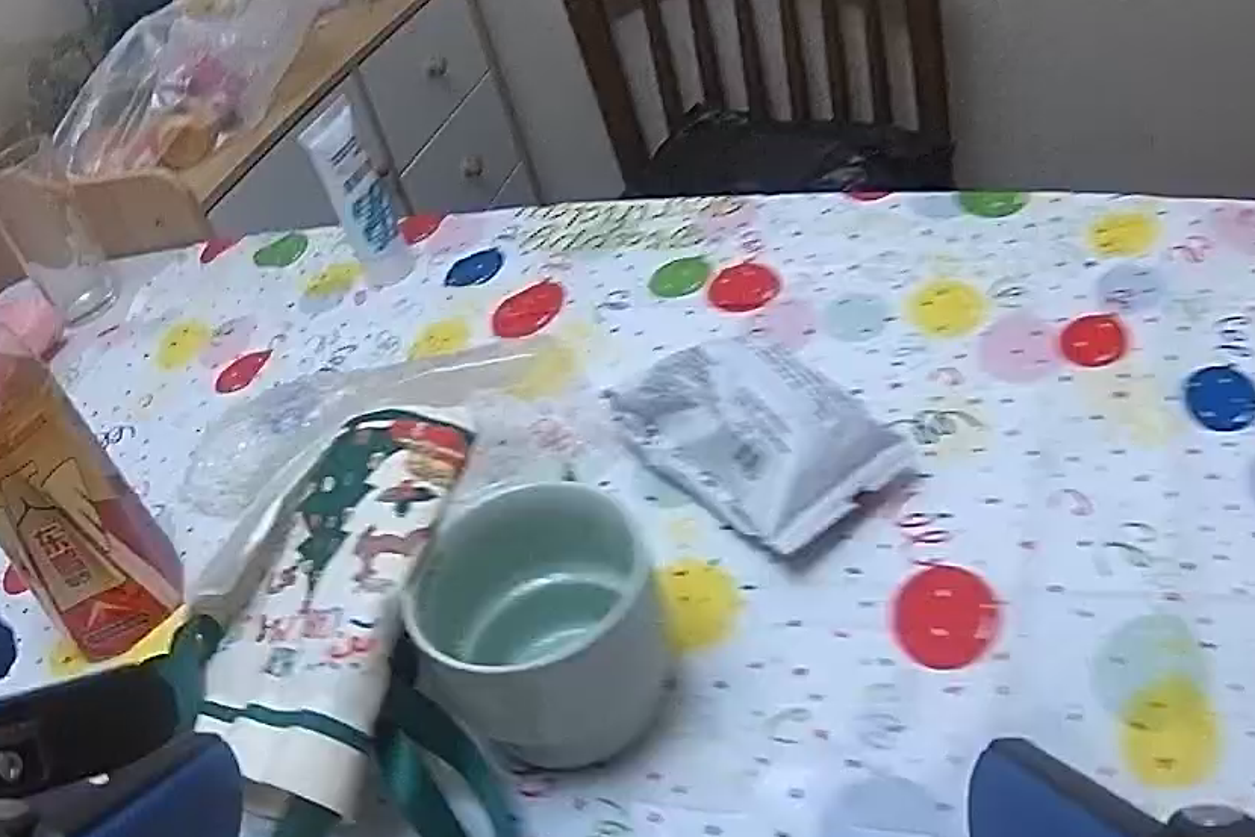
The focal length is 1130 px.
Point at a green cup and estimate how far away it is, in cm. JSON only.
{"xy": [529, 610], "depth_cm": 43.2}
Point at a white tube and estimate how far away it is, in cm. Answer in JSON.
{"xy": [344, 152], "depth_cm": 65.5}
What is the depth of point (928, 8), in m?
1.047
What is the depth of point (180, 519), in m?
0.583
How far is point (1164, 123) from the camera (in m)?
1.154
